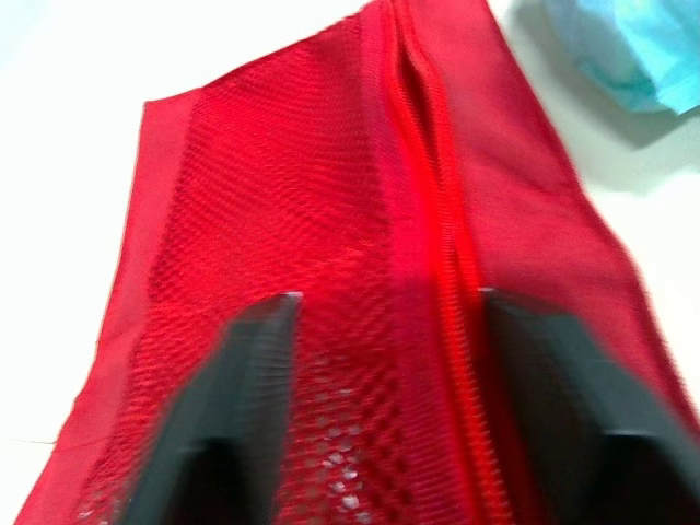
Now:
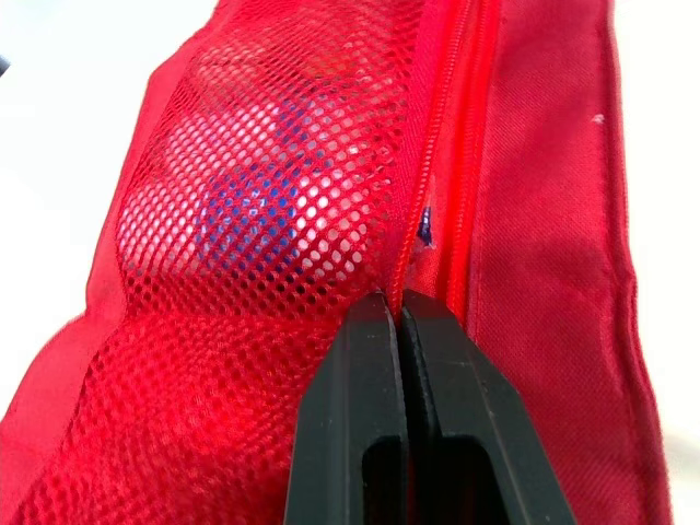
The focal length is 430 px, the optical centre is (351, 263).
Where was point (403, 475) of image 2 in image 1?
on the gripper
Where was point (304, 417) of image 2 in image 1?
on the gripper
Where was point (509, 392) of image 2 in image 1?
on the gripper
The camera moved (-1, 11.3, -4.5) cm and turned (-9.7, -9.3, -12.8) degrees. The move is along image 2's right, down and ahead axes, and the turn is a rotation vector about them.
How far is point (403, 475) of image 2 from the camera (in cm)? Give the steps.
Match in image 1: it moves with the camera, so can't triangulate
Estimated depth ≈ 5.8 cm
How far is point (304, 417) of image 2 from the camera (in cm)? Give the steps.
Match in image 1: it moves with the camera, so can't triangulate
Estimated depth ≈ 6.2 cm
